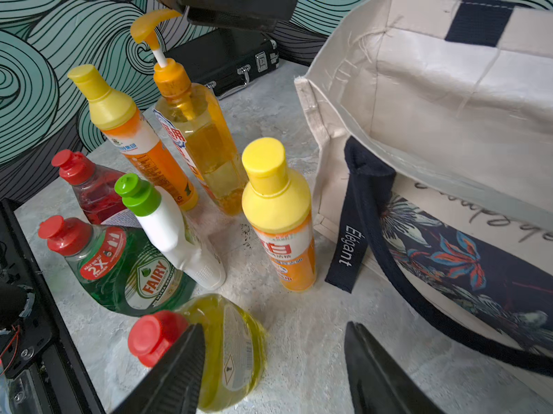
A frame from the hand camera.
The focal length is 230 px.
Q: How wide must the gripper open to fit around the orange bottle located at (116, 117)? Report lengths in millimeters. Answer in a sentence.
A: For the orange bottle located at (116, 117), the width is 50 mm.
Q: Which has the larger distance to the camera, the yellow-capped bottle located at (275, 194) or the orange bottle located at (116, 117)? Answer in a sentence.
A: In terms of distance to the camera, between the yellow-capped bottle located at (275, 194) and the orange bottle located at (116, 117) the larger belongs to the orange bottle.
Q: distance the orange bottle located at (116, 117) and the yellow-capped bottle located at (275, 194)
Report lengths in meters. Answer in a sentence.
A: distance from the orange bottle located at (116, 117) to the yellow-capped bottle located at (275, 194) is roughly 0.238 m
